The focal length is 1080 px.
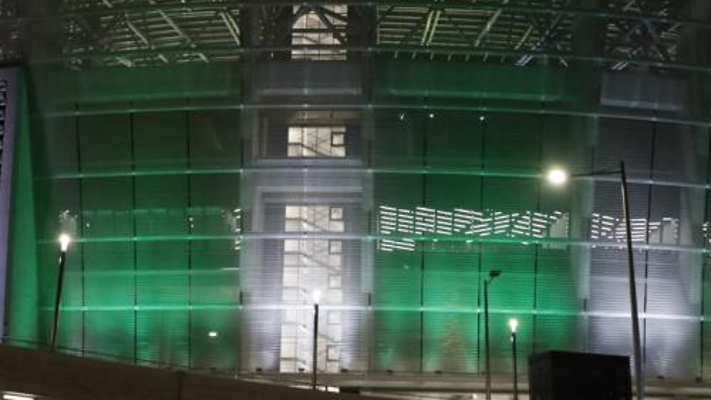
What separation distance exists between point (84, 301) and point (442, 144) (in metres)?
18.0

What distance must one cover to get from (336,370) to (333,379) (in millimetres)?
393

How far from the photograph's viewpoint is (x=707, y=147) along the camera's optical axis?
4957cm

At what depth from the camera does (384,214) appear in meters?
48.5

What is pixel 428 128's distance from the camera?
48.5 metres

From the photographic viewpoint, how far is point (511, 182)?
49.2m

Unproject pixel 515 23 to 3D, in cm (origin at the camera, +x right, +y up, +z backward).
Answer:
(747, 824, -5063)

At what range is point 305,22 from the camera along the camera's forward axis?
48.9m

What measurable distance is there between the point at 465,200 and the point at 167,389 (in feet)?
64.0

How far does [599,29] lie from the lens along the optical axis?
47.6m

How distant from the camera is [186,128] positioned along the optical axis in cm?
4868

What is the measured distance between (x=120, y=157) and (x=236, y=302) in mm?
8518

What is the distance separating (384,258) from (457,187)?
4608mm

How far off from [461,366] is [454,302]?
9.49 ft

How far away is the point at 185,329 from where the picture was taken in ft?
162

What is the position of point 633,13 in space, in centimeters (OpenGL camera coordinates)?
(1208, 810, -4716)

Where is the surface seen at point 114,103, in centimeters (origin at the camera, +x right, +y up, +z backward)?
(-1092, 438, -4884)

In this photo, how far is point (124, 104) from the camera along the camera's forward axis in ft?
160
